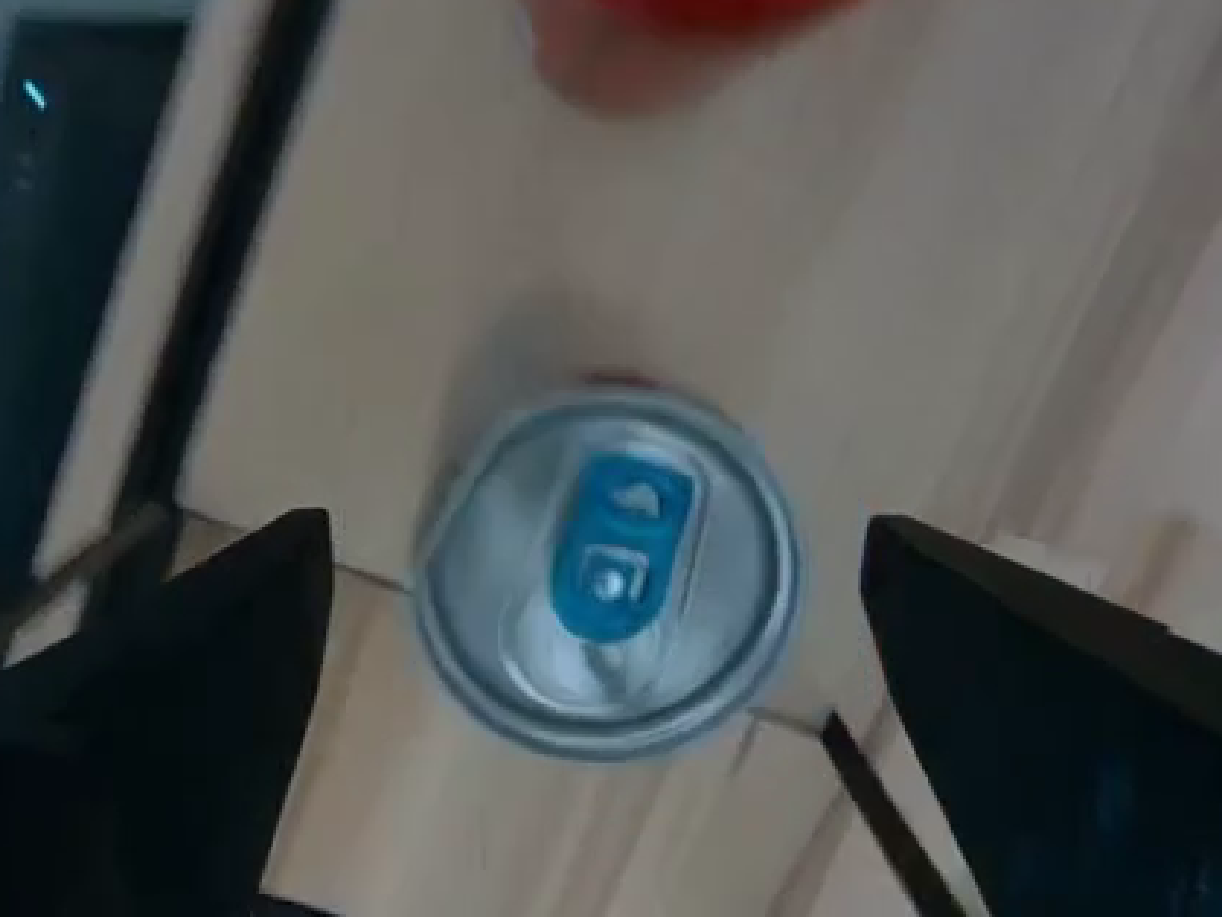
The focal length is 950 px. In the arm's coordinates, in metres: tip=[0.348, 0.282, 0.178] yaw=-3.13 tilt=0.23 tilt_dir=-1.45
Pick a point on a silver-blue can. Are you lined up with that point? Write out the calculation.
Silver-blue can: pixel (612, 557)
Where the gripper would land: (621, 542)
Offset right in the image: about -0.001 m
Offset up in the image: about -0.002 m
Image right, in the arm's axes = (cos(yaw), sin(yaw)) = (cos(-3.13), sin(-3.13)) = (-1.000, -0.012)
Image up, in the arm's axes = (-sin(yaw), cos(yaw)) = (0.012, -1.000)
Move = offset right * image right + offset up * image up = -0.001 * (-1.000, -0.012) + (-0.002) * (0.012, -1.000) = (0.001, 0.002) m
Goal = tip + move = (0.348, 0.282) + (0.001, 0.002) = (0.349, 0.284) m
Distance to move = sqrt(0.001^2 + 0.002^2) = 0.002 m
Lined up (within 0.02 m)? 0.002 < 0.02, so yes
